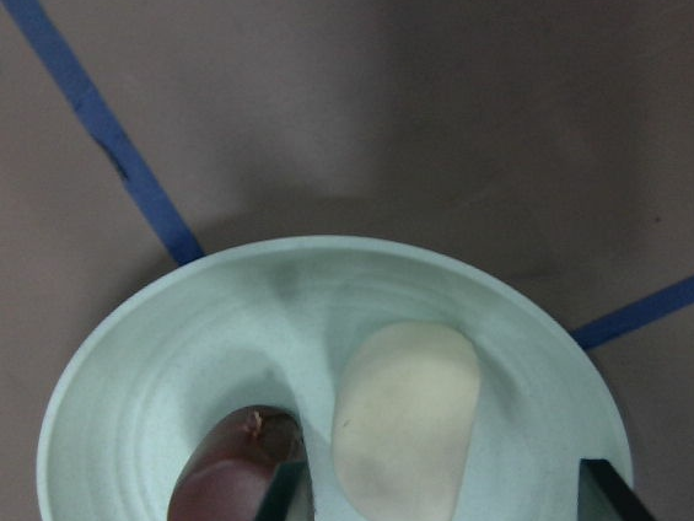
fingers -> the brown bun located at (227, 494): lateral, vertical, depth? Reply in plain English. To get to the brown bun located at (227, 494): 6cm left, 1cm down and 1cm forward.
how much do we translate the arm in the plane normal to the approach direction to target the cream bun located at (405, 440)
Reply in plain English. Needs 1cm left and 1cm up to point at the cream bun located at (405, 440).
